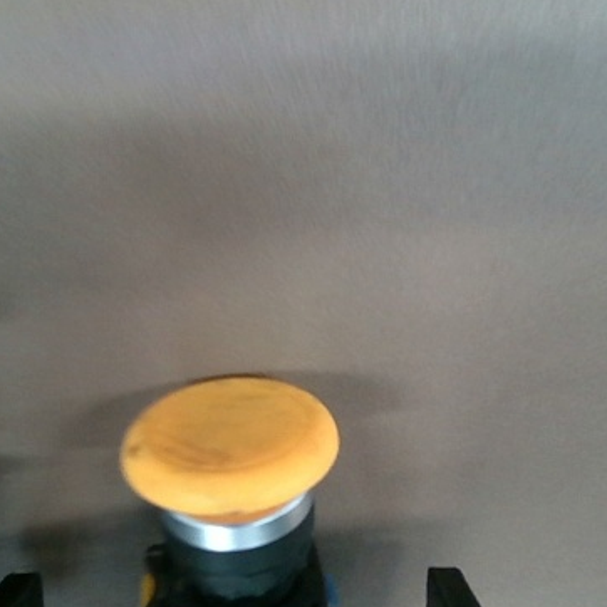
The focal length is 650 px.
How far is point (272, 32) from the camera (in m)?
0.11
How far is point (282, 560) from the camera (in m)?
0.12
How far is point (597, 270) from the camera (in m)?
0.14
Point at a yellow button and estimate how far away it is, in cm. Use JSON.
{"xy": [228, 448], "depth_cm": 11.2}
